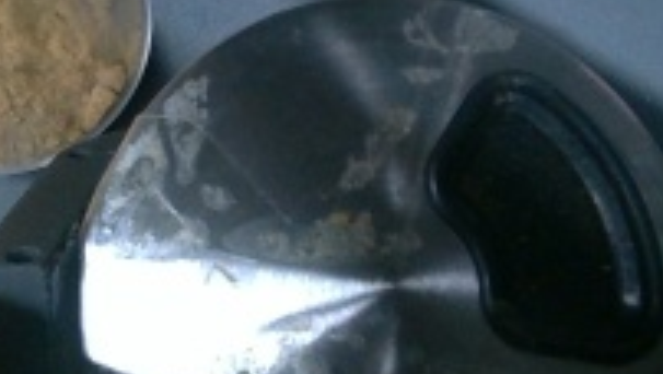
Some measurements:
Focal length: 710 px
1. Has the shiny black shaker lid at 375,260 got more than 0.05m of space between it and the camera?
A: No
B: Yes
B
2. Give me the range from the camera to point 454,257.
A: 0.127m
B: 0.068m
B
3. Depth reading at point 500,178?
A: 0.069m
B: 0.115m
A
4. Work out how far point 342,142 is from the camera's viewpoint.
A: 0.031m
B: 0.068m
B
5. Between point 342,142 and the shiny black shaker lid at 375,260, how far is it?
0.011m.
6. Distance of point 169,352 from camera < 0.03m?
A: No
B: Yes
A
